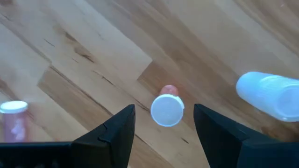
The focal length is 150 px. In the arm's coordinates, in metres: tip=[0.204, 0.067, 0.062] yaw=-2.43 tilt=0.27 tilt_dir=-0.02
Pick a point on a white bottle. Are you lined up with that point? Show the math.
White bottle: pixel (271, 95)
Where the gripper would land: (168, 105)
Error right in the picture ≈ 0.077 m
Error up in the picture ≈ 0.009 m
Picture right, in the arm's axes = (cos(yaw), sin(yaw)) = (cos(-2.43), sin(-2.43)) = (-0.757, -0.653)
Picture up, in the arm's axes = (-sin(yaw), cos(yaw)) = (0.653, -0.757)
Move = error right × picture right + error up × picture up = 0.077 × (-0.757, -0.653) + 0.009 × (0.653, -0.757) = (-0.052, -0.057) m
New position = tip + move = (0.204, 0.067) + (-0.052, -0.057) = (0.152, 0.010) m
Distance to move = √((-0.052)² + (-0.057)²) = 0.077 m
Lined up (within 0.02 m)? 0.077 ≥ 0.02, so no
